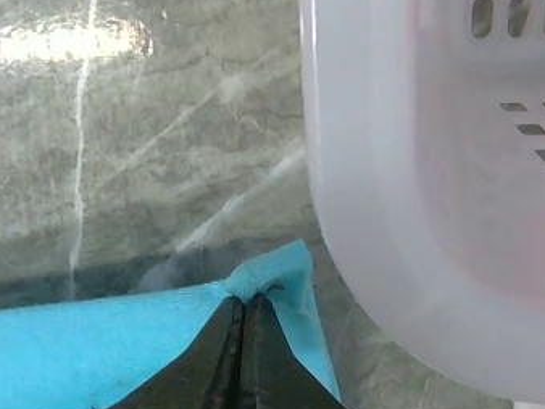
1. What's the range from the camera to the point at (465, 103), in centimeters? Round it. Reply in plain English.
The point at (465, 103) is at a depth of 16 centimeters.
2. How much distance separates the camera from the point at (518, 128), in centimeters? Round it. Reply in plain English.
Looking through the camera, the point at (518, 128) is about 15 centimeters away.
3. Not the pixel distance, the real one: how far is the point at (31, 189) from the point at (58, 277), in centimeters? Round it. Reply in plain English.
The segment joining the point at (31, 189) and the point at (58, 277) has a length of 3 centimeters.
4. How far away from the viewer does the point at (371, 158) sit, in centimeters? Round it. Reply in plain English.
The point at (371, 158) lies at roughly 8 centimeters from the camera.
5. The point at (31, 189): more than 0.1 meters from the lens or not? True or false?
True.
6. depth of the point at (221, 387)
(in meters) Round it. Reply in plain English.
From the viewpoint of this photo, the point at (221, 387) is 0.09 meters away.
